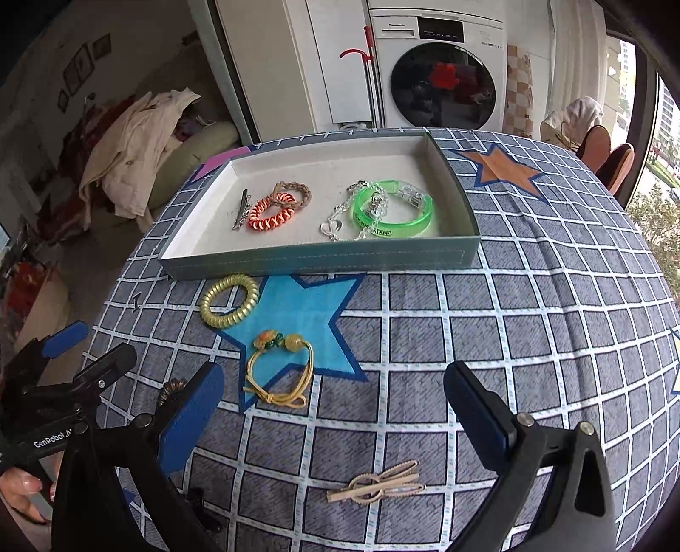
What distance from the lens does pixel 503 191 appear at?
0.244 metres

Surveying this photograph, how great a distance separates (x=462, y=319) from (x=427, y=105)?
1.199 m

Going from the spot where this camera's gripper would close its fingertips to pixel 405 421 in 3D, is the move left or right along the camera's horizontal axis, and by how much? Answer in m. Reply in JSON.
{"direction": "right", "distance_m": 0.042}

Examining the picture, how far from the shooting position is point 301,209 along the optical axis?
0.885ft

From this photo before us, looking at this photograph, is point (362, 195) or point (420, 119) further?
point (420, 119)

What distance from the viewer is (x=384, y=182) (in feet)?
0.819

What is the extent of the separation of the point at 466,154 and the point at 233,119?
3.566ft

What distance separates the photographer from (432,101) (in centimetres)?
90.0

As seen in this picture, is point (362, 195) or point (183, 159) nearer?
point (362, 195)

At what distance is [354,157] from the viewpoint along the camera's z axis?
326 millimetres

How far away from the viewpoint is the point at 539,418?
114mm

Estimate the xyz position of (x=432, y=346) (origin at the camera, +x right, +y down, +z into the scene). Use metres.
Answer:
(0.066, 0.037, 0.163)

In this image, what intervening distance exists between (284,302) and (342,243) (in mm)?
66

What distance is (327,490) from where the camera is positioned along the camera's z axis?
12.0 centimetres

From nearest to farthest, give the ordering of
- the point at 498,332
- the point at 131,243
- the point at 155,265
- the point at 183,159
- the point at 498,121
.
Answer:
the point at 498,332
the point at 155,265
the point at 183,159
the point at 498,121
the point at 131,243

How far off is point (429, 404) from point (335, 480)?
73mm

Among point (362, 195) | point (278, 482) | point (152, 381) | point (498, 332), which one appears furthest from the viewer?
point (362, 195)

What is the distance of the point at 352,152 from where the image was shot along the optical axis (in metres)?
0.321

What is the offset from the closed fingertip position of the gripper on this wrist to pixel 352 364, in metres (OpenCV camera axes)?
(0.012, 0.012, 0.037)

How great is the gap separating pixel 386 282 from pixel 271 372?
0.109m

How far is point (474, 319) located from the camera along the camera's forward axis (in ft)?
0.548

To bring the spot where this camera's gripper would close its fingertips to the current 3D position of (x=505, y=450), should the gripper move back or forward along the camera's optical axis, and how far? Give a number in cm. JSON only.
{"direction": "back", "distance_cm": 7.6}

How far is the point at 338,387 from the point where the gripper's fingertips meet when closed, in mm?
39

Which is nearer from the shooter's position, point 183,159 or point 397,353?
point 397,353

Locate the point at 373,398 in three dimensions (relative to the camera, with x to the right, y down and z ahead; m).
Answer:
(0.025, 0.067, 0.151)

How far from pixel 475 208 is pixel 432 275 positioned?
0.356 feet

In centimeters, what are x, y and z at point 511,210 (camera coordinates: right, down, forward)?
(19.3, -8.6, 22.5)
